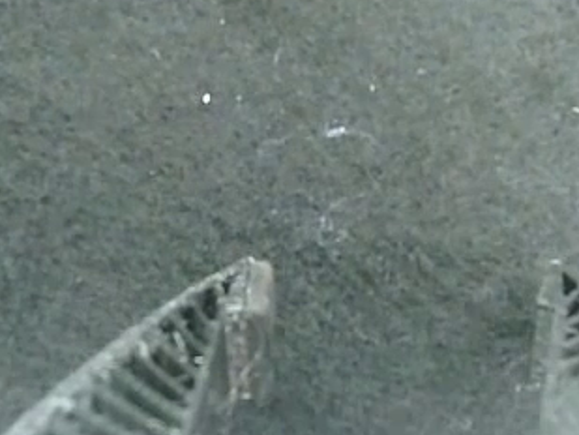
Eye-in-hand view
Q: At what distance from the camera does point column 17, row 143 appear? Round it.
A: 0.14 m
Q: Estimate the camera's range to point column 493, row 158. Round it.
A: 0.14 m
Q: Estimate depth: point column 486, row 329. Round it.
A: 0.14 m
